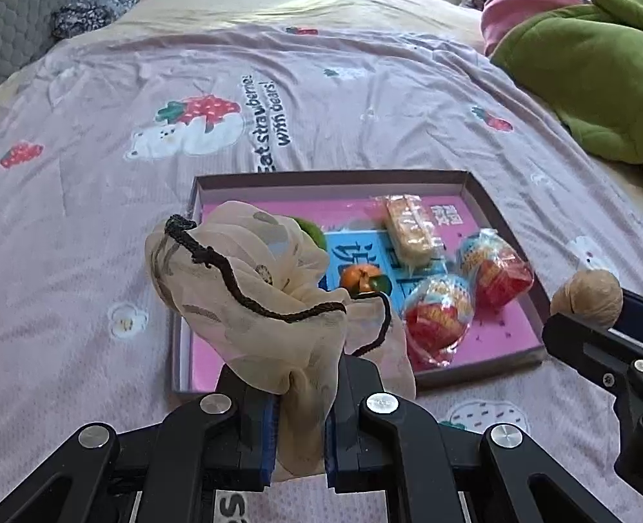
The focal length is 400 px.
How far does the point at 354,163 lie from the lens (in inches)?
18.27

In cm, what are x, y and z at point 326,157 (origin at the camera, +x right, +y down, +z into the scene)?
(0.7, -12.3, 46.3)

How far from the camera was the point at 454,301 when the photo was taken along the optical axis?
0.276 meters

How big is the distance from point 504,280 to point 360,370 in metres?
0.246

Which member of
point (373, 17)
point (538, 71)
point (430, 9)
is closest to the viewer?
point (538, 71)

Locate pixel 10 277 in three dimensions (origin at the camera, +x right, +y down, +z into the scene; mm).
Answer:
(-288, 23, 289)

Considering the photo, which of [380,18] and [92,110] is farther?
[380,18]

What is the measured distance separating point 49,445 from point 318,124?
0.469m

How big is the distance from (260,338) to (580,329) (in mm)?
116

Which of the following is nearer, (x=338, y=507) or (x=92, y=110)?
(x=338, y=507)

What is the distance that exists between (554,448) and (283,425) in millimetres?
263

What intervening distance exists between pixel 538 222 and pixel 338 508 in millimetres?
373

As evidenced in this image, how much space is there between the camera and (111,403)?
0.237 metres

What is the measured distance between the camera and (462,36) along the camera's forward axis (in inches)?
37.52

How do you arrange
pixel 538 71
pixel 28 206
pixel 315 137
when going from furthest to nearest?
pixel 538 71 > pixel 315 137 > pixel 28 206

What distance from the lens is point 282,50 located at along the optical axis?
26.93 inches

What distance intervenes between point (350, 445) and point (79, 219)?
1.256 ft

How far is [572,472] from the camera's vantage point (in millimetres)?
225

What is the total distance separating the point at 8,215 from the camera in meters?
0.339

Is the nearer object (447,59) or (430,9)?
(447,59)

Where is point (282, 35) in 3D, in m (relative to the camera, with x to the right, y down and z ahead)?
(-0.076, -0.458, 0.716)

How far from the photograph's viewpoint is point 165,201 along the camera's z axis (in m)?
0.384

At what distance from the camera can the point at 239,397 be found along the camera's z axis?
0.270ft
